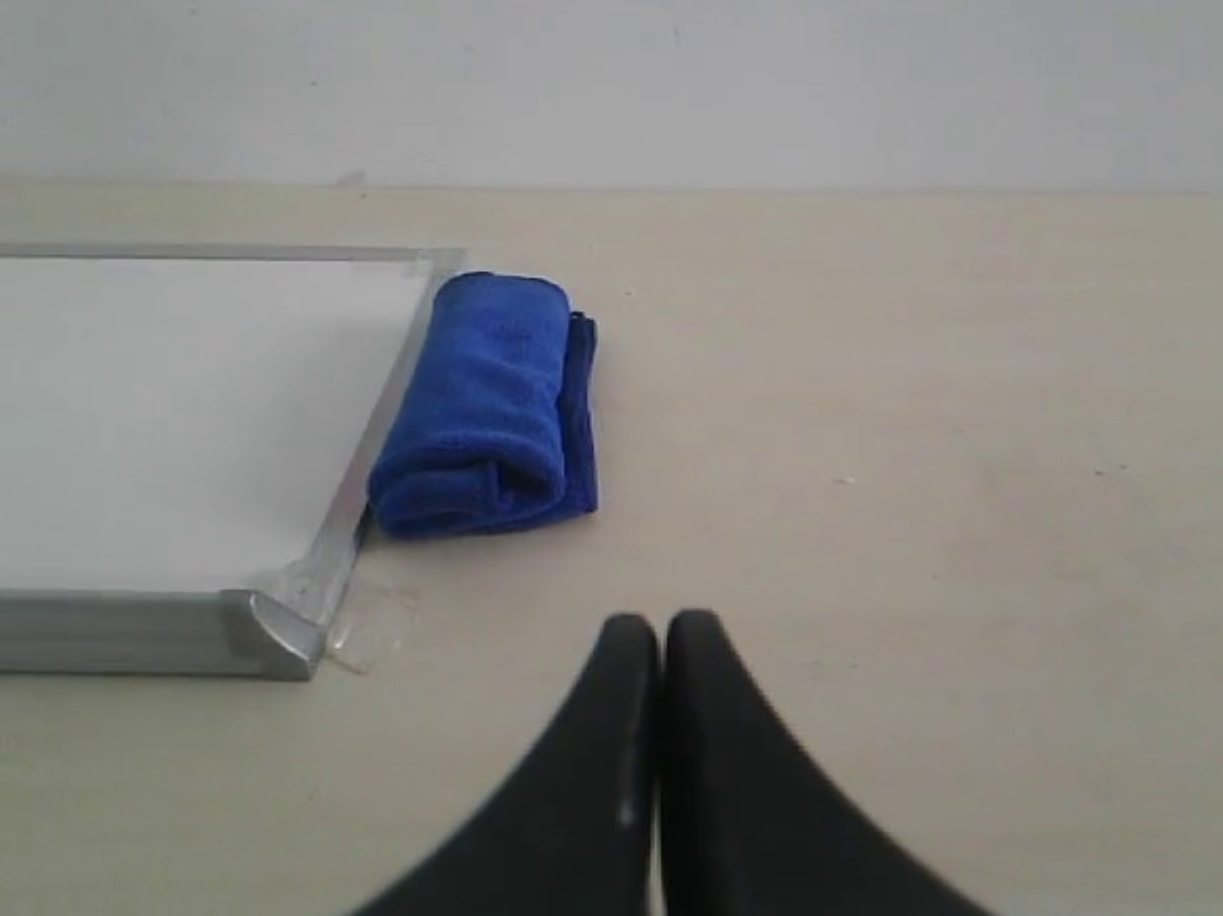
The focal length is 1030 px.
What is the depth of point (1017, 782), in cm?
30.7
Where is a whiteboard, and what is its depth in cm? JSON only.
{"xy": [179, 422], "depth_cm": 45.7}
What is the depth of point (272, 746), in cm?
32.2
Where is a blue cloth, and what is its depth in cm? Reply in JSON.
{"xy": [480, 403], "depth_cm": 40.6}
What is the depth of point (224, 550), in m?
0.388
